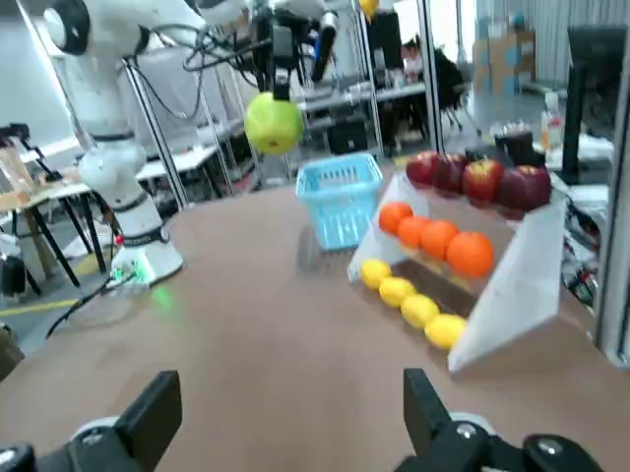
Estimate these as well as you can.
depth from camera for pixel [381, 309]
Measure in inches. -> Estimated at 30.4 in.
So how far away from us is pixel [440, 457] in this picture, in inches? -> The camera is 3.3 in from pixel [440, 457].
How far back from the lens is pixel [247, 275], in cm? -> Roughly 102.1 cm from the viewpoint.
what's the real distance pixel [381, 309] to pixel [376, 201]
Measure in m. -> I'd say 0.312 m.
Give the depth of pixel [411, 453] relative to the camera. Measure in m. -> Somewhere near 0.484 m.
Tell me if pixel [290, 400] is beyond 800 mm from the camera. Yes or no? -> No.
